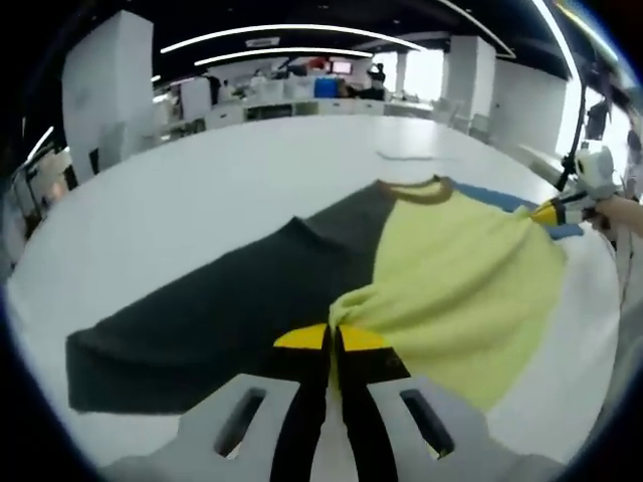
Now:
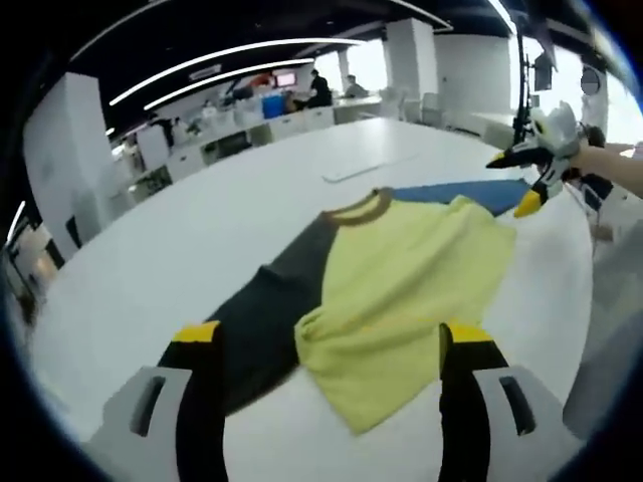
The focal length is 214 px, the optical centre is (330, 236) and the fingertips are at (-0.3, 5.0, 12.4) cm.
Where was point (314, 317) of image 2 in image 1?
[362, 297]
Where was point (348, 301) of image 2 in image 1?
[405, 285]
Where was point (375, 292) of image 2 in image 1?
[441, 281]
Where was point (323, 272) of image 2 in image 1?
[376, 243]
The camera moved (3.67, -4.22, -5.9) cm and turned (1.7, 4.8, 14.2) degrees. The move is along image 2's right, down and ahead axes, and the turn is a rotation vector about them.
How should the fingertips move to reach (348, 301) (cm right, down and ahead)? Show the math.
In image 1: (405, 285)
Lens distortion: too large to triangulate
Depth by eye ≈ 21.9 cm
Right of the camera ≈ 1.9 cm
Down from the camera ≈ 7.0 cm
From the fingertips = (right, down, depth) - fingertips = (1.9, 7.0, 21.9) - (-0.3, 5.0, 12.4) = (2.2, 2.0, 9.5) cm
Between the fingers? no
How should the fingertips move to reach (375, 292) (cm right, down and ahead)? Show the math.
In image 1: (441, 281)
Lens distortion: too large to triangulate
Depth by eye ≈ 22.3 cm
Right of the camera ≈ 4.9 cm
Down from the camera ≈ 6.2 cm
From the fingertips = (right, down, depth) - fingertips = (4.9, 6.2, 22.3) - (-0.3, 5.0, 12.4) = (5.2, 1.2, 9.9) cm
Between the fingers? no
